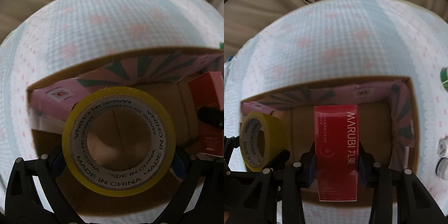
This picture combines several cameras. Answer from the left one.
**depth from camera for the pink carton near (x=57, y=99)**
That's 132mm.

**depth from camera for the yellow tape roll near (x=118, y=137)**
That's 170mm.

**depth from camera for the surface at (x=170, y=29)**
That's 177mm.

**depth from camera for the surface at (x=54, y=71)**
That's 185mm.

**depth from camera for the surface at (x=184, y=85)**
That's 162mm.

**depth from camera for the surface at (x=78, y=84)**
That's 115mm.

